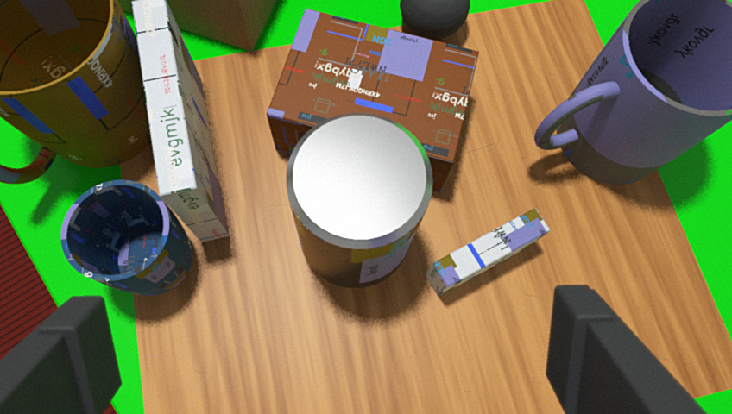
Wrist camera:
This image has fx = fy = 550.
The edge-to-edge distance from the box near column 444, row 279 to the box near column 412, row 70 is 5 cm.
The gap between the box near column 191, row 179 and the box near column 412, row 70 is 4 cm.
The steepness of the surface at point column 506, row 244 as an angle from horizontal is 0 degrees.
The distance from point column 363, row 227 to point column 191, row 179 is 10 cm.
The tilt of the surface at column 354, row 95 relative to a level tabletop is 0 degrees.
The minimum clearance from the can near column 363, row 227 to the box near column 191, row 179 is 5 cm.
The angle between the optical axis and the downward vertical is 19 degrees.
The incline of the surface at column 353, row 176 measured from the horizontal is 0 degrees.
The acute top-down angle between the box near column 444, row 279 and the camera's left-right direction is 29 degrees.
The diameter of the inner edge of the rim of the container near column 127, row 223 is 5 cm.
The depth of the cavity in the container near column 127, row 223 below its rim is 6 cm.
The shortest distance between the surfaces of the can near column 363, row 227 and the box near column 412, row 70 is 1 cm.
